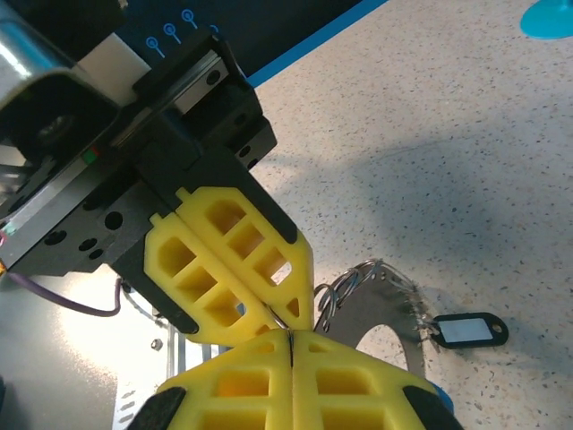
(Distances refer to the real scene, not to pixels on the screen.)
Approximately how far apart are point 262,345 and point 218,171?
5.6 centimetres

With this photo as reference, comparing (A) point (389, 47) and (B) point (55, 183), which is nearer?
(B) point (55, 183)

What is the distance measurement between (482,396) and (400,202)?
0.160 m

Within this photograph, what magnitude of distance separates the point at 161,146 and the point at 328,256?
22.7 cm

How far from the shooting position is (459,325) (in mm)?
226

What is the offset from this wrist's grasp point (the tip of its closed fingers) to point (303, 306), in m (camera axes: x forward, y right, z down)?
(0.022, 0.004, -0.006)

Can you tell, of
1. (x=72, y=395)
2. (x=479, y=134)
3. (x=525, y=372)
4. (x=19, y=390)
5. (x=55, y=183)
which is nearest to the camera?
(x=55, y=183)

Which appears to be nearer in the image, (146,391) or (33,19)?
(33,19)

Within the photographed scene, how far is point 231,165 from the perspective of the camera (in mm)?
111

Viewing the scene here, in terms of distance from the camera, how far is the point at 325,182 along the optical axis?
0.371 metres

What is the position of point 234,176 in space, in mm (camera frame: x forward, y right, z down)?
(112, -17, -13)

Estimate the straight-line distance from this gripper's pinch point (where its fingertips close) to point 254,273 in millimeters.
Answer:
28

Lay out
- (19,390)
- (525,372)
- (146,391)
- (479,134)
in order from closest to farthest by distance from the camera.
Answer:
(525,372), (479,134), (146,391), (19,390)

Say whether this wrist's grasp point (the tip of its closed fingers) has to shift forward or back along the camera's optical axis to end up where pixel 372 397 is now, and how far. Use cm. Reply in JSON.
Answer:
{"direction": "back", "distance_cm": 3.3}

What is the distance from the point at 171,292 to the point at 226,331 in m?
0.021

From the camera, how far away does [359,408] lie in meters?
0.058

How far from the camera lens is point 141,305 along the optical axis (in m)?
0.407

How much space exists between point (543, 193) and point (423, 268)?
0.101 metres

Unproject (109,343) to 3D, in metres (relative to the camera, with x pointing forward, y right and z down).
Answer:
(0.400, -0.205, 0.144)

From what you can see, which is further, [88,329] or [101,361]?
[88,329]

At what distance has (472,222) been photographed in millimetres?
268

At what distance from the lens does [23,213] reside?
109 mm

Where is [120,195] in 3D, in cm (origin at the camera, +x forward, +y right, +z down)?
(11.5, -5.5, -0.8)

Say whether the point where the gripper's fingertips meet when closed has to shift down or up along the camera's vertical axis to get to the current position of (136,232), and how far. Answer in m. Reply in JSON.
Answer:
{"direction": "up", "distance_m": 0.030}

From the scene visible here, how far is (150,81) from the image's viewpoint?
0.386 ft

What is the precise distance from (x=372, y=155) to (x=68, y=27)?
324 mm

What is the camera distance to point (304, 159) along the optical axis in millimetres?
408
